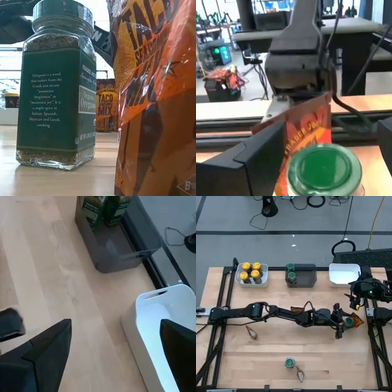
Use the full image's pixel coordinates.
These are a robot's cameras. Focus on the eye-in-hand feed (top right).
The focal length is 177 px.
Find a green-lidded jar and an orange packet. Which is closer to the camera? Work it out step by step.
Green-lidded jar: pixel (323, 167), depth ≈ 10.1 cm
Orange packet: pixel (302, 130), depth ≈ 14.9 cm
Comparison: 10.1 < 14.9
Answer: green-lidded jar
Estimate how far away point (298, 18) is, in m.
0.243
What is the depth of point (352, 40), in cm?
51.5
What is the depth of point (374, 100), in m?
0.392
